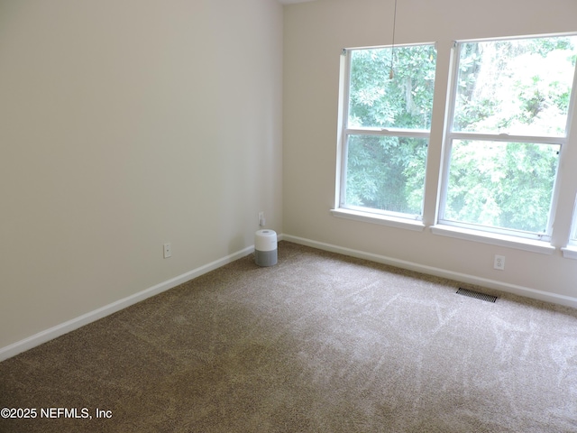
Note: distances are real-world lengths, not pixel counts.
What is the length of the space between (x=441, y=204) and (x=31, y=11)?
10.5 ft

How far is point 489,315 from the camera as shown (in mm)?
2916

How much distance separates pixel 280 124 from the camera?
420 cm

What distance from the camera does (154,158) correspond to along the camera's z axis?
9.82 ft

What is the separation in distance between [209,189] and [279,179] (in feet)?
3.41

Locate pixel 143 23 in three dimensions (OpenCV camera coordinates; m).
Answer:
(-0.98, -1.30, 2.75)

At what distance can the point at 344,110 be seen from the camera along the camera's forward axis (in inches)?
153

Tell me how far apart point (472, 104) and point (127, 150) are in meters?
2.65

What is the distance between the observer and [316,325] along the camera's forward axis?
9.06ft

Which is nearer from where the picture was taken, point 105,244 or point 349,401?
point 349,401

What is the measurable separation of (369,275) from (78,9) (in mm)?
2862

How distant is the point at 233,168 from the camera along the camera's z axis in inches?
145

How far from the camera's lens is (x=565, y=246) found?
3.00 metres

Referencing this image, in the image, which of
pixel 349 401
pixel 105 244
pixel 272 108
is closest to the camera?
pixel 349 401

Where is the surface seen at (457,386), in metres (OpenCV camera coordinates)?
(0.90, 0.91, 2.18)

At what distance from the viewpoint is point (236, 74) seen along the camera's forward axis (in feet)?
11.7

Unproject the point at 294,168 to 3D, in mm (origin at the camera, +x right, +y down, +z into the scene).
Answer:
(61, -505, 4254)

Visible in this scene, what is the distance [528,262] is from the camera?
3152 millimetres

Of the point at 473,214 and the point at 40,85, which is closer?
the point at 40,85

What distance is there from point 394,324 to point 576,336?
3.82 feet

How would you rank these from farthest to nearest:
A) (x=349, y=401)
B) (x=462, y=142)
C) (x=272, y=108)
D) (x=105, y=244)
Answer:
(x=272, y=108), (x=462, y=142), (x=105, y=244), (x=349, y=401)

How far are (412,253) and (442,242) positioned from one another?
29 cm
